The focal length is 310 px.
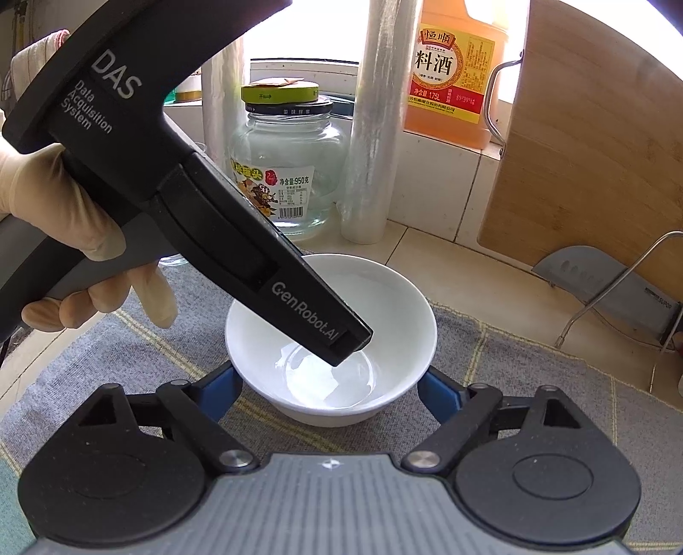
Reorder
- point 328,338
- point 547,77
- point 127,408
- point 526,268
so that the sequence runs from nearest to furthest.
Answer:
point 127,408 < point 328,338 < point 547,77 < point 526,268

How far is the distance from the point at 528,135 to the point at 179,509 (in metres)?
0.282

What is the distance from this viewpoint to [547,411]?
75mm

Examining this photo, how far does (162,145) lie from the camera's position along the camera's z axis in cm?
6.6

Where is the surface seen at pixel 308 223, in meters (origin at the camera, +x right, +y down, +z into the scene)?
(-0.020, -0.067, 0.309)

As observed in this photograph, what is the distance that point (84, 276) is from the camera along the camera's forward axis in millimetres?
99

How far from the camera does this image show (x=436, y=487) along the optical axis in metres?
0.045

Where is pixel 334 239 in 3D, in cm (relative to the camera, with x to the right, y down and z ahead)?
(0.5, -5.3, 32.2)

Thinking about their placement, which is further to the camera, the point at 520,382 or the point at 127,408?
the point at 520,382

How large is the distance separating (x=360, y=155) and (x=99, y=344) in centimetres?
26.8

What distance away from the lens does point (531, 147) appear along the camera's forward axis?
7.60 inches

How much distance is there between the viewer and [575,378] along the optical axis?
20.3 cm

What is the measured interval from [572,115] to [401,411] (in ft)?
0.856

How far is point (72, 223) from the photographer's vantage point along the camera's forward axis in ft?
0.233

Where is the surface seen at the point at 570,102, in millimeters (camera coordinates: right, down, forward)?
(192, -151, 164)

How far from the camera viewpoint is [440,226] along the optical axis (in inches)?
13.28

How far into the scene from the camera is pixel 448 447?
59 mm

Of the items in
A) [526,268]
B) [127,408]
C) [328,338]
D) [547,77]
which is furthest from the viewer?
[526,268]

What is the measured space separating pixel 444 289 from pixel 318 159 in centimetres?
16.3

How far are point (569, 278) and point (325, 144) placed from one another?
9.61 inches

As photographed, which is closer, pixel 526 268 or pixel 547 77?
pixel 547 77

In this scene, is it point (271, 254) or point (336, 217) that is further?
point (336, 217)

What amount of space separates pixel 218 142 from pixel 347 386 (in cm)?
27.2
